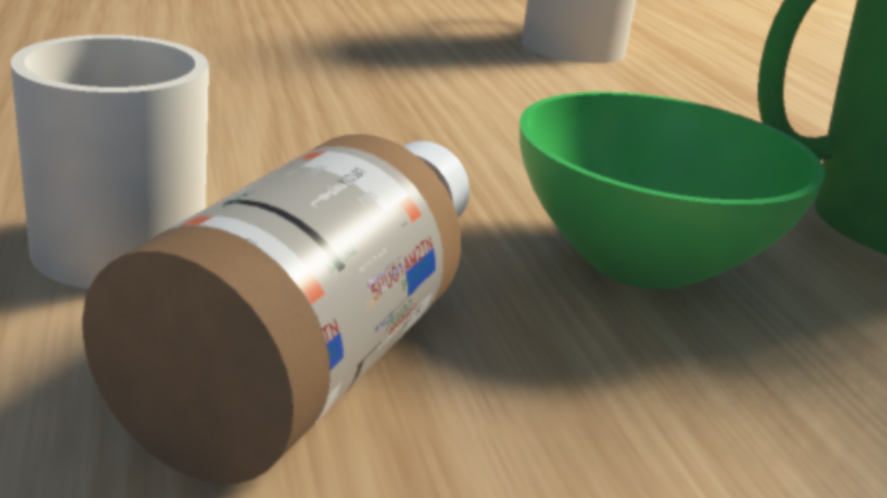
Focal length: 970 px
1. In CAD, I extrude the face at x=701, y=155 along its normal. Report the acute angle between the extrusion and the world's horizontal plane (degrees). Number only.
27
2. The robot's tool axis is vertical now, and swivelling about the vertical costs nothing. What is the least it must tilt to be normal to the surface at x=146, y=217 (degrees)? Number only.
89
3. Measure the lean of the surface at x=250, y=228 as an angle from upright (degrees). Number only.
83
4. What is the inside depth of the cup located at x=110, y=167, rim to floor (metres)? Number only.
0.062
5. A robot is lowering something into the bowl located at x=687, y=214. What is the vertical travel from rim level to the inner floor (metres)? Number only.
0.044
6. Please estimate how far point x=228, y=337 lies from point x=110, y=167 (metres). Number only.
0.097
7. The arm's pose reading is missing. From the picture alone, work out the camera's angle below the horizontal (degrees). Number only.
27
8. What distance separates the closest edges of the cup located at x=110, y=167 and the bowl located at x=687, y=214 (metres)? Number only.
0.102
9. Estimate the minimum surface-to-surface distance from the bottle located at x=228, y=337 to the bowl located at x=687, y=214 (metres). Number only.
0.021
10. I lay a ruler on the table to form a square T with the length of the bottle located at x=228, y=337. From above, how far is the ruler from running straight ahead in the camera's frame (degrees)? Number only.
66
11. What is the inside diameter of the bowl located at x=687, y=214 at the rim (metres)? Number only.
0.095
